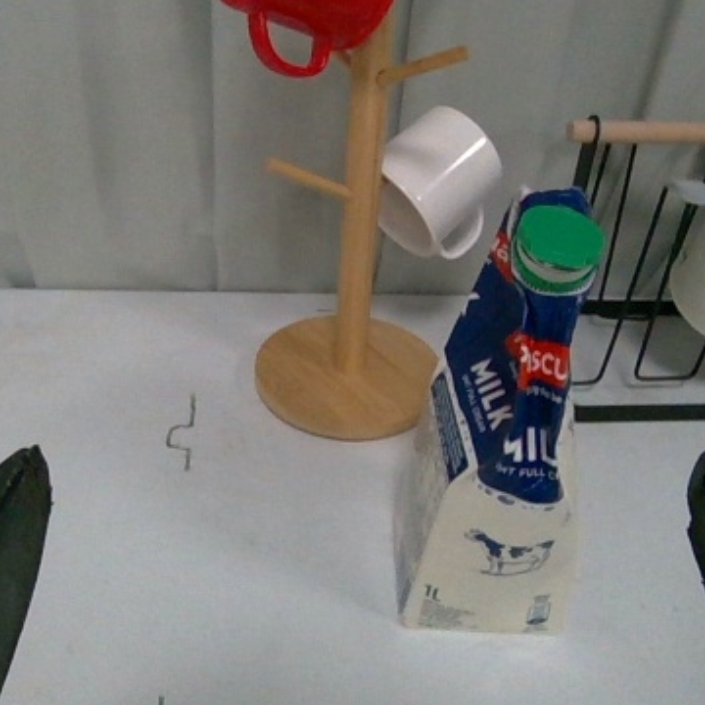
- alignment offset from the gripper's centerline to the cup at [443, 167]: Right: 8 cm, down: 10 cm.
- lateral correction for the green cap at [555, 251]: Right.
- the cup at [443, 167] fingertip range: 38 cm.
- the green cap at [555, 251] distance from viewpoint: 26 cm.
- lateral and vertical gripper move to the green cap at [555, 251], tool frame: Right: 8 cm, down: 5 cm.
